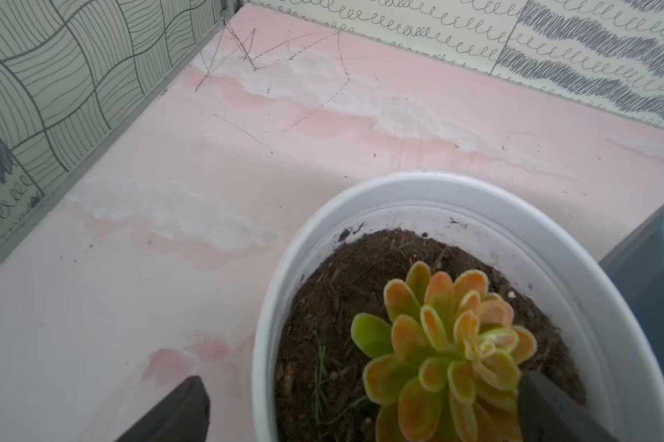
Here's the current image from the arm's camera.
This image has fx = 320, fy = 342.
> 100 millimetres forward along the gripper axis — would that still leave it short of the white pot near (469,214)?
no
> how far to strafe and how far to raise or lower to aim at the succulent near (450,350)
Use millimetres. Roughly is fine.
27 millimetres to the right / 8 millimetres up
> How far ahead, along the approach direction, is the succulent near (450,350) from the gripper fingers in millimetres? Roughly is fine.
8 millimetres
